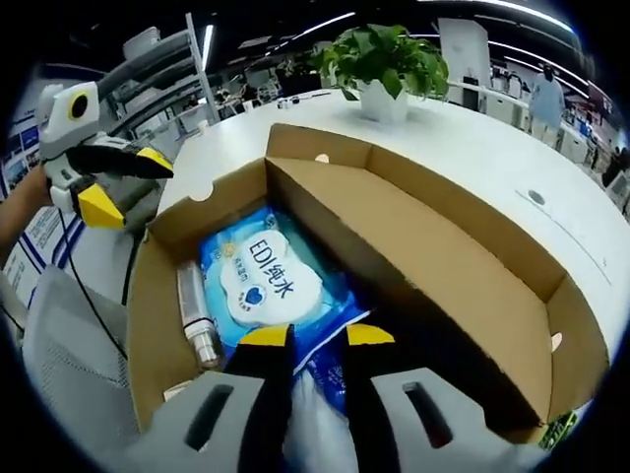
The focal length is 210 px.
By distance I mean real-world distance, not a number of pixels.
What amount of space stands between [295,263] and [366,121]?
0.522 metres

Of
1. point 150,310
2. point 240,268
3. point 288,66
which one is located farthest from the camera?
point 288,66

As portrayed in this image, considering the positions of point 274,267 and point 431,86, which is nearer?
point 274,267

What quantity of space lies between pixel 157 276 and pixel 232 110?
5.452m

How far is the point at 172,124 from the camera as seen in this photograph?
1.506m

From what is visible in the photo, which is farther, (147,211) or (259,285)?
(147,211)

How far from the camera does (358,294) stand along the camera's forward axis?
0.386 feet

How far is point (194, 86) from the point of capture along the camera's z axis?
155.6 centimetres

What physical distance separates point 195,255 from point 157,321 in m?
0.103

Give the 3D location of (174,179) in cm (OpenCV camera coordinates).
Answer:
(-44.3, -16.6, 52.6)

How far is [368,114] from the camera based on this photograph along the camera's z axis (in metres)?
0.523

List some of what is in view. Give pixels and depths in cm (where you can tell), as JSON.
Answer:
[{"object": "grey mesh chair", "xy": [69, 365]}, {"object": "green-black packet", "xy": [556, 429]}, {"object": "white EDI label", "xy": [261, 281], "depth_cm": 15.6}, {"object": "potted plant", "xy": [384, 59]}, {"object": "silver tube", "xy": [194, 325], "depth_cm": 14.2}]

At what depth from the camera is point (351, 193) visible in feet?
0.523

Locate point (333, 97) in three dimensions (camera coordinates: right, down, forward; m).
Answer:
(0.092, -0.738, 0.953)

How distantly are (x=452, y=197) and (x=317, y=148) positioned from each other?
16.3 centimetres

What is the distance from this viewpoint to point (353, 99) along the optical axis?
57.5cm

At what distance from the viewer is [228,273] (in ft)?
0.572

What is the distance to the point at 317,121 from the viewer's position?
59.4cm
